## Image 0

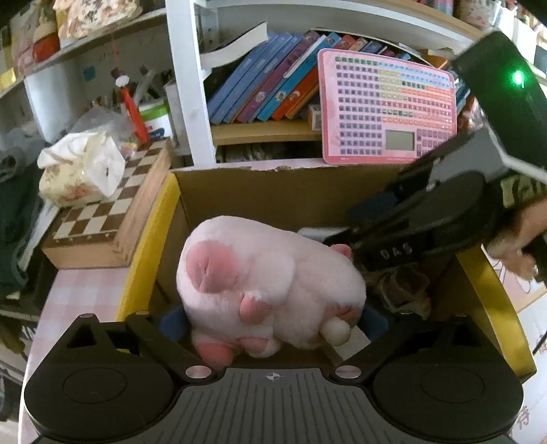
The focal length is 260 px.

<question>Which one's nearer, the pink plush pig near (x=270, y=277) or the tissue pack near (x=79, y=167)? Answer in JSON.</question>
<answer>{"answer": "pink plush pig"}</answer>
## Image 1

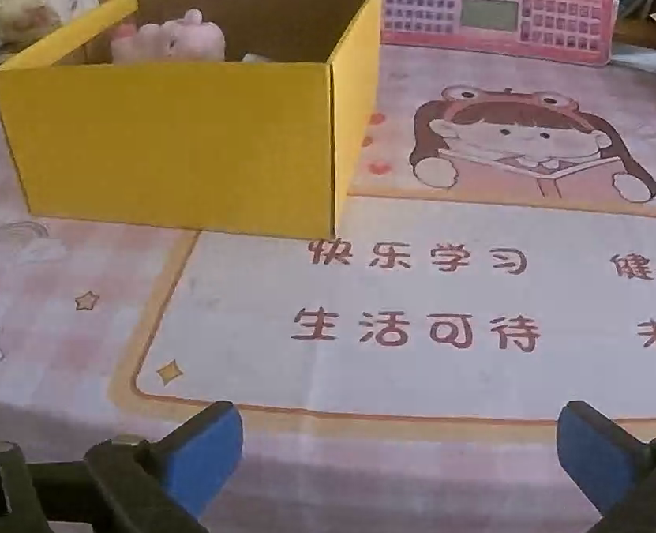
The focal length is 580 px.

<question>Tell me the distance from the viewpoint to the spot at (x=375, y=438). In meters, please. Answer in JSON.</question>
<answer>{"answer_m": 0.263}</answer>
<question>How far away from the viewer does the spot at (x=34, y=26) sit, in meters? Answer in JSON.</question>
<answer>{"answer_m": 0.593}</answer>
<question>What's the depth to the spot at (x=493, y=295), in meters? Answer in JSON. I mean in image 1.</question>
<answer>{"answer_m": 0.334}</answer>
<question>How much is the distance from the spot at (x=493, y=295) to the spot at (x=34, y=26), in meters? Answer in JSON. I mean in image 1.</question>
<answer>{"answer_m": 0.591}</answer>
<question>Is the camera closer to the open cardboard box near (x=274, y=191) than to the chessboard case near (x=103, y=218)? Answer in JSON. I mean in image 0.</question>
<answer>{"answer": true}</answer>
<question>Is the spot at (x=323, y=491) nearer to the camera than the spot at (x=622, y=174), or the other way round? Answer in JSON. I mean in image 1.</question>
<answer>{"answer": "spot at (x=323, y=491)"}</answer>
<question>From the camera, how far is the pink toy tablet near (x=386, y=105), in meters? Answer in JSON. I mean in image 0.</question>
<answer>{"answer_m": 0.391}</answer>
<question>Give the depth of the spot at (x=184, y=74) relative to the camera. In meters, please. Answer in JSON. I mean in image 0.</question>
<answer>{"answer_m": 0.321}</answer>
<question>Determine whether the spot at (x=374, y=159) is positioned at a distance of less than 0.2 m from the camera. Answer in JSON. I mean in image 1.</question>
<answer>{"answer": false}</answer>
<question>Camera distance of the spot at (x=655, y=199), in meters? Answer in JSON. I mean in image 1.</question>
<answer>{"answer_m": 0.410}</answer>
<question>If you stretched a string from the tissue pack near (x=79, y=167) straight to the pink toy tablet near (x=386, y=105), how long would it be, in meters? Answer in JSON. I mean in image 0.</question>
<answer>{"answer_m": 0.503}</answer>
